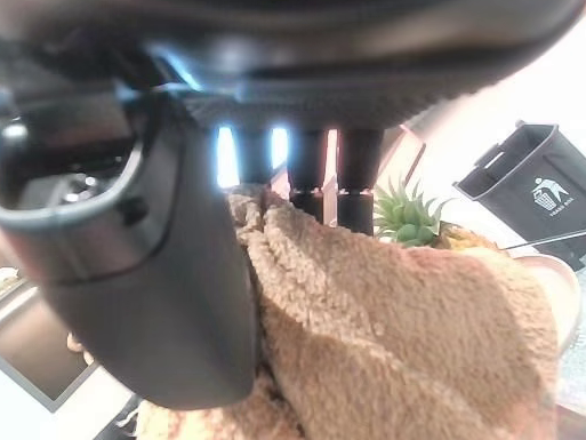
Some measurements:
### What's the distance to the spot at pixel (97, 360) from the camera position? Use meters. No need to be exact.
0.07 m.

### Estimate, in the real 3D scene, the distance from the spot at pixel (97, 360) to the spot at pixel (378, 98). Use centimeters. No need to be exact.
7 cm.

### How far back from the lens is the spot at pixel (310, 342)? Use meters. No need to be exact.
0.08 m.

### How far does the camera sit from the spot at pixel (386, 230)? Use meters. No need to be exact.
0.44 m.

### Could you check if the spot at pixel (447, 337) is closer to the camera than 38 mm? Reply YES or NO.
NO.

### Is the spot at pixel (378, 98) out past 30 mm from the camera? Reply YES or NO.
YES.

